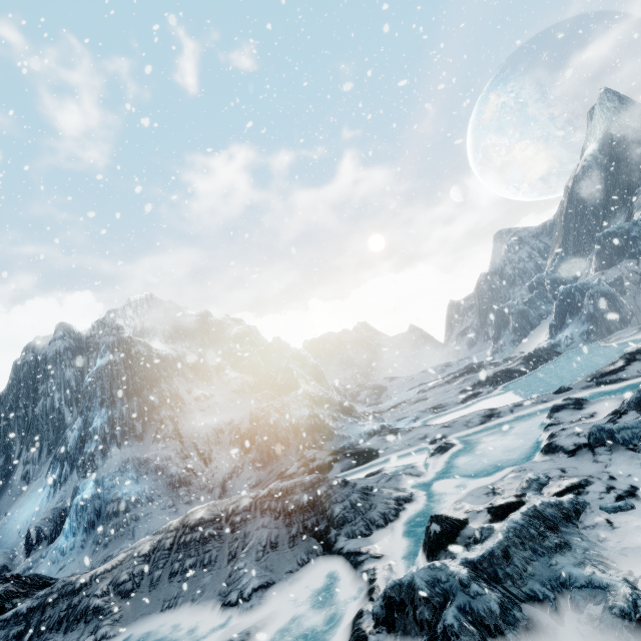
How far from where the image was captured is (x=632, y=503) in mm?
5527

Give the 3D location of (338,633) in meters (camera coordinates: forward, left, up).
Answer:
(5.48, -0.30, -5.35)

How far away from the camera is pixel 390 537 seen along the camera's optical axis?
7.76 metres

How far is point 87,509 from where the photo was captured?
1870 cm

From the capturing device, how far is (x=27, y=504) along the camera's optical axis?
2772cm

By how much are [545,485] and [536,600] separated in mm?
3206

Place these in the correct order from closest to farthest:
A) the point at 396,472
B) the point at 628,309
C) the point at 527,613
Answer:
the point at 527,613 < the point at 396,472 < the point at 628,309

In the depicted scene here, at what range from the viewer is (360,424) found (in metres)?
24.5

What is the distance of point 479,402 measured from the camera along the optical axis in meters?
21.9

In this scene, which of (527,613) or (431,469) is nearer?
(527,613)

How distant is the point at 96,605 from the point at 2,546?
25.1 metres

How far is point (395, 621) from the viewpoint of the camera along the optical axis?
4797 mm

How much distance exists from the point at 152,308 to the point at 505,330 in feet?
173

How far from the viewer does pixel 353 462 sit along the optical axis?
53.6 ft

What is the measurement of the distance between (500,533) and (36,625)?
12.3 meters

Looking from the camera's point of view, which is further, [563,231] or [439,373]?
[439,373]

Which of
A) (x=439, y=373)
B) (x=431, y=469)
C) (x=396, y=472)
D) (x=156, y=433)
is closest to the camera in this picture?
(x=431, y=469)

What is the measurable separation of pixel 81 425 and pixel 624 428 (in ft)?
122

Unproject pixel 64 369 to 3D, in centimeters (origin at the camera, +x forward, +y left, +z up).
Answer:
(3934, 3141, -596)

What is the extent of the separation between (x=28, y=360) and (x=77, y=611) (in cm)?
4319

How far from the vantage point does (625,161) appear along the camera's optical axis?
45656 millimetres

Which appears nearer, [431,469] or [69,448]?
[431,469]

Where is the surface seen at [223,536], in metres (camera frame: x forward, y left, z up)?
(10.17, 3.07, -6.85)
